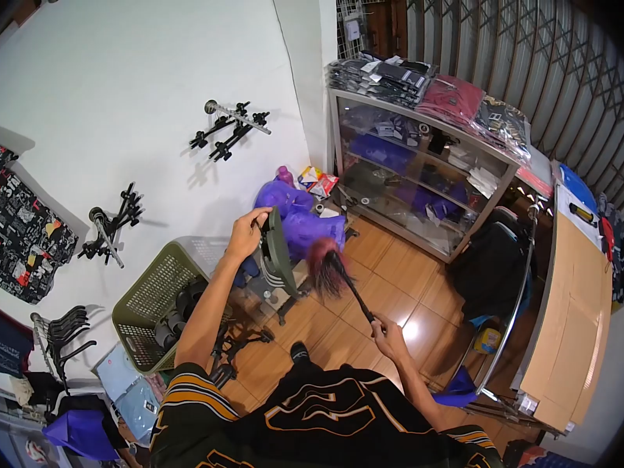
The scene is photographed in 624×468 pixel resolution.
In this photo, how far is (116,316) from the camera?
82.3cm

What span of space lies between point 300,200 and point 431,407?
3.756ft

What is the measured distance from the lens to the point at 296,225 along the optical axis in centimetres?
116.0

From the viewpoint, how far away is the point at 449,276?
4.814 feet

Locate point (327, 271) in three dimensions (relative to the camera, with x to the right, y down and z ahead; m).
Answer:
(0.052, 0.123, 0.772)

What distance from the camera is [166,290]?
111.7cm

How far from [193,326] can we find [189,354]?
0.059 metres

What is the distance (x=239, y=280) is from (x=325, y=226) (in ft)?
1.965

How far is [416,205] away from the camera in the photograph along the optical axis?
1342 mm

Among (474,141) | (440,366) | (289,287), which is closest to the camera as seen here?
(289,287)

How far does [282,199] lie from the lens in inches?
48.44

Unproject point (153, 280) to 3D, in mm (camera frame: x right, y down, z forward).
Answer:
(-803, 232, 1007)

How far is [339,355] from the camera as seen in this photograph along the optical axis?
4.628 feet

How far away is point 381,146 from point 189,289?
5.573 feet

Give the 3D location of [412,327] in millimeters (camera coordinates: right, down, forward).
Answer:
(668, 609, 1399)

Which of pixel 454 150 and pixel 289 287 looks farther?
pixel 454 150

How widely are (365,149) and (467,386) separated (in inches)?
67.04

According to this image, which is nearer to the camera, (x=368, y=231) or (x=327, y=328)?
(x=327, y=328)

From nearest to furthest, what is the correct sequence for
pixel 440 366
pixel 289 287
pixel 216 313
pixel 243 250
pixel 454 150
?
pixel 216 313
pixel 243 250
pixel 289 287
pixel 454 150
pixel 440 366

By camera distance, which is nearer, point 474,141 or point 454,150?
point 474,141

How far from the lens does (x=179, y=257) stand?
108.9 cm

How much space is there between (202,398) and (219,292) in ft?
0.755

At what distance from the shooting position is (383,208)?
1.784m
